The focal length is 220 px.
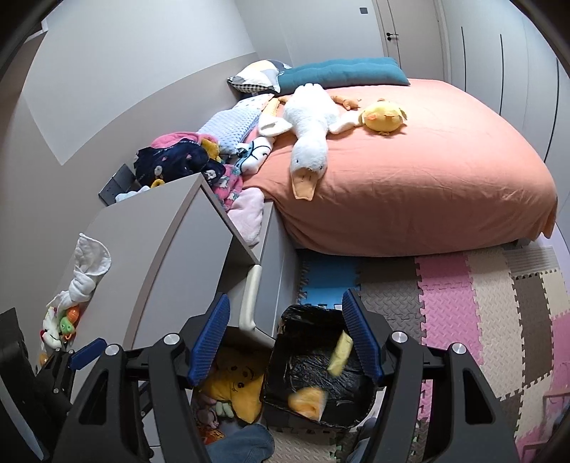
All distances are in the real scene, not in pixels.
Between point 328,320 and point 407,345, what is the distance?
70.9 cm

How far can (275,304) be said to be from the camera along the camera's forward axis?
2.418ft

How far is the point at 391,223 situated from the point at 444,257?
408 mm

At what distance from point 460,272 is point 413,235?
0.35 metres

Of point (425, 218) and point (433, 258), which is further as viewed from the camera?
point (433, 258)

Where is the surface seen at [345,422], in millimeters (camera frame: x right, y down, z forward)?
(173, 535, 458)

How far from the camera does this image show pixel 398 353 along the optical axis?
6.7 cm

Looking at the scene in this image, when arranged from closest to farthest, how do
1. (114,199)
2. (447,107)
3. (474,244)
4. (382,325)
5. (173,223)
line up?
(382,325), (173,223), (114,199), (474,244), (447,107)

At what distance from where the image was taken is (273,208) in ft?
2.57

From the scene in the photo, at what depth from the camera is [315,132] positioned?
77.7 centimetres

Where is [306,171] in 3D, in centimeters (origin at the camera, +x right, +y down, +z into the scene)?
(6.5, -22.5, 69.6)

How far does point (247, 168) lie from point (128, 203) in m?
0.48

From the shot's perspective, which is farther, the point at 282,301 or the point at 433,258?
the point at 433,258

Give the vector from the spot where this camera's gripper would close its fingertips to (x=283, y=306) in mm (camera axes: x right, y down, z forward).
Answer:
(-11, 218, 688)

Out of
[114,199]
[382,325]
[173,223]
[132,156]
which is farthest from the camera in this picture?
[132,156]

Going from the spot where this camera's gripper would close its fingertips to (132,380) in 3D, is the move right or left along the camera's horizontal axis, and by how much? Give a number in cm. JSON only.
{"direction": "left", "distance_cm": 6.5}

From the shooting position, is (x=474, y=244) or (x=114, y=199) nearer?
(x=114, y=199)

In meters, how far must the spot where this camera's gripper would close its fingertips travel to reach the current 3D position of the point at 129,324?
0.23

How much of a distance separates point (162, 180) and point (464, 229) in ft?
3.81

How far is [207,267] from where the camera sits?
15.95 inches

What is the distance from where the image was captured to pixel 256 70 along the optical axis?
1.45 m

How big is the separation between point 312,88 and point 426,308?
3.986 feet

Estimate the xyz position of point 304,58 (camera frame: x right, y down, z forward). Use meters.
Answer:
(0.221, -2.228, 2.006)

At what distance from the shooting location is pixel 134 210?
403mm

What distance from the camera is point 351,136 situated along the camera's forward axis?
0.86 metres

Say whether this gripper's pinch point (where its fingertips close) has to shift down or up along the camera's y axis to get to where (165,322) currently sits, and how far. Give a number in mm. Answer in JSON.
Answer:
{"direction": "down", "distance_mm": 89}

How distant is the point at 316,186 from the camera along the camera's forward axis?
2.422ft
